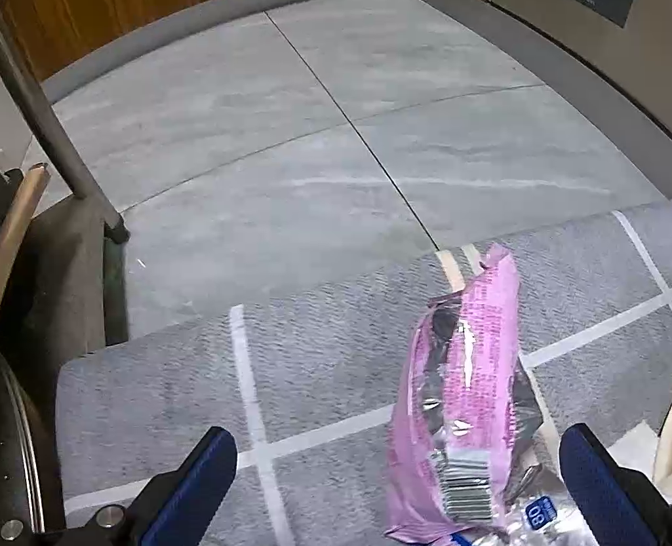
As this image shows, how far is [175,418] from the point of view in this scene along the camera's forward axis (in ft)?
0.591

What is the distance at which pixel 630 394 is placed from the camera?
15.9 centimetres

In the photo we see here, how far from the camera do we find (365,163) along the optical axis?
1.958 ft

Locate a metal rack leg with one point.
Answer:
(46, 107)

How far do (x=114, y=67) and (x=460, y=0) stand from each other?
1016 millimetres

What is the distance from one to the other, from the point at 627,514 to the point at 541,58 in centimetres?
89.3

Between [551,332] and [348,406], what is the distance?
10.9 centimetres

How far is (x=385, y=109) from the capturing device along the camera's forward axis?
0.676 meters

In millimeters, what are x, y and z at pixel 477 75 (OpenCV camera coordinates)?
(276, -420, 731)

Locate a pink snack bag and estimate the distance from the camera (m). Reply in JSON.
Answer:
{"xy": [457, 402], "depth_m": 0.129}

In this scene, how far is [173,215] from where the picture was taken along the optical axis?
589 mm

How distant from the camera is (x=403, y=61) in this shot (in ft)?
2.547

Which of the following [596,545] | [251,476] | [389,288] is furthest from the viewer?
[389,288]

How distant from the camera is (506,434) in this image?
12.3 cm

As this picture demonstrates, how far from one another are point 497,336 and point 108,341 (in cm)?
50.6

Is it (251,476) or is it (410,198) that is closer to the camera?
(251,476)

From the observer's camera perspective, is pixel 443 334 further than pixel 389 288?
No

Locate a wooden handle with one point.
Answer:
(6, 244)

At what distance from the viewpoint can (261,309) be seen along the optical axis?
8.17 inches

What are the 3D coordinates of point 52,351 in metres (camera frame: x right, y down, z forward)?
(-0.308, 0.070, 0.349)
